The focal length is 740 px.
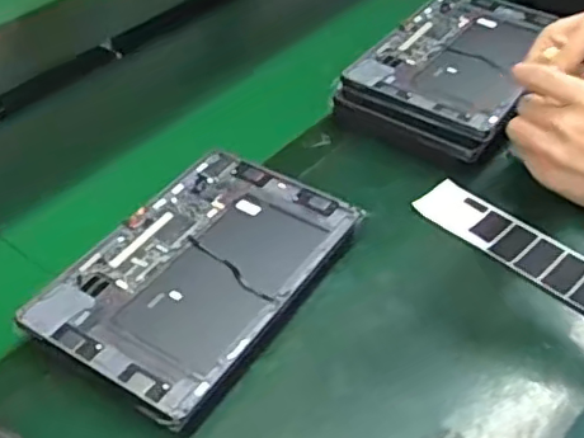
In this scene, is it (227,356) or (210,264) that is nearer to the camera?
(227,356)

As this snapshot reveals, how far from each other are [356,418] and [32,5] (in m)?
1.082

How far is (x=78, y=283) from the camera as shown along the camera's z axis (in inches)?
23.20

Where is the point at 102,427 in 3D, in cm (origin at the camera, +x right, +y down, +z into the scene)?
(-13.5, 14.9, 52.4)

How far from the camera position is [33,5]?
1.316 metres

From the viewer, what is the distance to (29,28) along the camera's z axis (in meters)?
1.450

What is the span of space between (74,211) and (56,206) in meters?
0.020

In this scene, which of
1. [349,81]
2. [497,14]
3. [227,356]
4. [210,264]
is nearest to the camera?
[227,356]

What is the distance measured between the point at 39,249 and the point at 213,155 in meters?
0.184

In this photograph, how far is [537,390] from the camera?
53.2 cm

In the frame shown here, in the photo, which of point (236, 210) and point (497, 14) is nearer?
point (236, 210)

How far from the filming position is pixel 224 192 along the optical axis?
67.1cm

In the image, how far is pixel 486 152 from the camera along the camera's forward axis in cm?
68.1

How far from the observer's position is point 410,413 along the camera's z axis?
51.9cm

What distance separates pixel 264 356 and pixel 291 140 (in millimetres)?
262

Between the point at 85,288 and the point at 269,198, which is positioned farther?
the point at 269,198

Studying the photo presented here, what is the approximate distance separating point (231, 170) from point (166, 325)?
184 millimetres

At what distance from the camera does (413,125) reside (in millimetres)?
725

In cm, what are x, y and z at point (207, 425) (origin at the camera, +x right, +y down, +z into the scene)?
(-5.9, 14.6, 51.7)

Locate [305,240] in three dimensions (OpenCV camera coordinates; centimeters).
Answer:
(1.1, 1.9, 62.7)

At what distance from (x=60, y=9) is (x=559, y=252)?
1157 mm

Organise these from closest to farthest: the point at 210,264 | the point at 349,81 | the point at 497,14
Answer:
the point at 210,264
the point at 349,81
the point at 497,14

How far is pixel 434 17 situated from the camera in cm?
82.9
